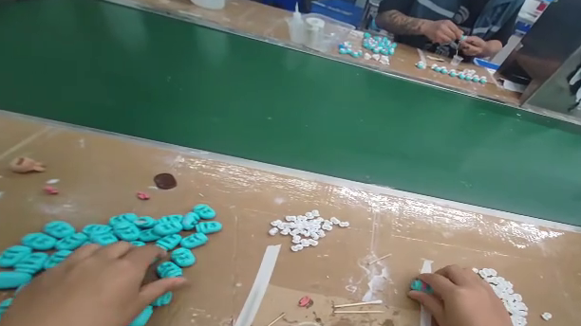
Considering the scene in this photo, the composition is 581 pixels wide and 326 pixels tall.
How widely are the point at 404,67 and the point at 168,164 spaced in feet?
2.604

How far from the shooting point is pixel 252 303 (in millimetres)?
289

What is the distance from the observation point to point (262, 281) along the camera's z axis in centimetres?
30.9

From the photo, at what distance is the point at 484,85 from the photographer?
0.954m

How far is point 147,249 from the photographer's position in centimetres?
29.0

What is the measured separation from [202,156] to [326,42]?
627mm

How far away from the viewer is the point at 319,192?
1.415 ft

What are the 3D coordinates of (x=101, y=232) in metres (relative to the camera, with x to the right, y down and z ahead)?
(-0.181, 0.095, 0.330)

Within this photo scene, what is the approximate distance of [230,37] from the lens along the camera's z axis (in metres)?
0.992

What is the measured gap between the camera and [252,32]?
89.4 centimetres

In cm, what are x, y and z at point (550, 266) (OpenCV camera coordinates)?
(38.1, 19.9, 34.9)

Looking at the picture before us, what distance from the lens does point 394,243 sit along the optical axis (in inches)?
14.32

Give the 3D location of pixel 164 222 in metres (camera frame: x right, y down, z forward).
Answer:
(-0.129, 0.087, 0.343)

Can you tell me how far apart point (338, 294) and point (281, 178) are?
0.227m

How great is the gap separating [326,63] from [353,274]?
31.14 inches

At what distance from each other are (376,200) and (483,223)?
0.179 meters

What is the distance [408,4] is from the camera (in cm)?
108.3

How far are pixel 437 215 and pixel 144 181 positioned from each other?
0.401 m
